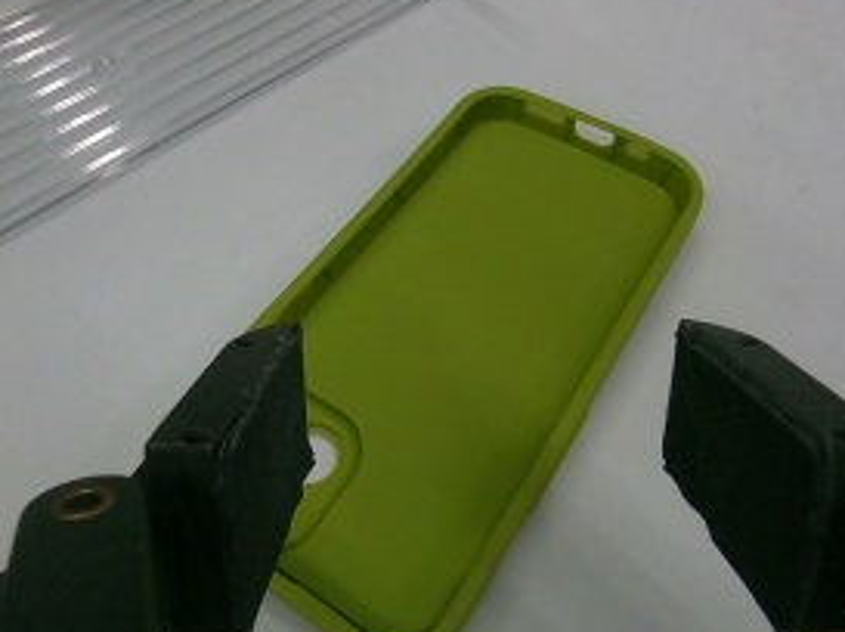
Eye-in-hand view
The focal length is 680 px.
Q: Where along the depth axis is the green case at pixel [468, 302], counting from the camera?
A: Close to 17.4cm.
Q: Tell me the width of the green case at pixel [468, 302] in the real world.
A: My estimate is 7.6cm.
